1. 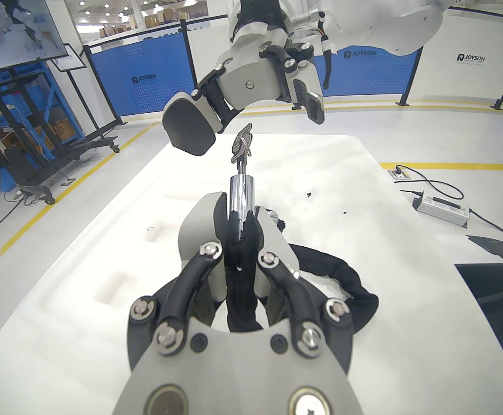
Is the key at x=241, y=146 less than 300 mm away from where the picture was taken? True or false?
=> True
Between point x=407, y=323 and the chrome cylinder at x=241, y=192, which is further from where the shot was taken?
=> Point x=407, y=323
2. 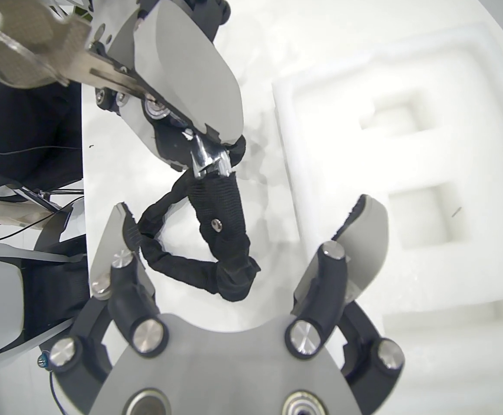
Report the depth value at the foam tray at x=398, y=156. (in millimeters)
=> 184 mm
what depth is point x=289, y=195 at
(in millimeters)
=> 237 mm
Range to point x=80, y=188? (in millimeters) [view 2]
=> 665 mm
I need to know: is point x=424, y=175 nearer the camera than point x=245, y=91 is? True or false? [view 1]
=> False
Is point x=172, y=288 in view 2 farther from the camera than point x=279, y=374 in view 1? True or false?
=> True
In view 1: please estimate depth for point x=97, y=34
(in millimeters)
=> 2628 mm
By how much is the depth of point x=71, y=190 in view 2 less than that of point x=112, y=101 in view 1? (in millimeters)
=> 2289 mm
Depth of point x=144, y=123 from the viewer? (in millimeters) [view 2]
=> 92 mm
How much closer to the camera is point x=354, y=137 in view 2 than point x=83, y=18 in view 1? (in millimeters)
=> 2227 mm
